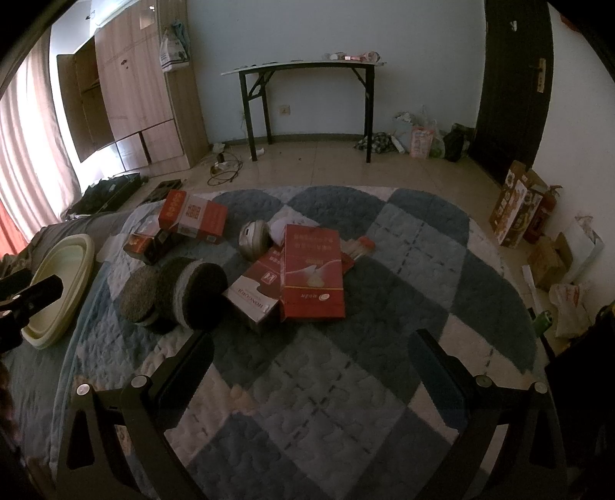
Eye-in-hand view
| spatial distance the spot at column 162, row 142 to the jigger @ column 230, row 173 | not in this picture |
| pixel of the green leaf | not visible |
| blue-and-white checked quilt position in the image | column 384, row 269 |
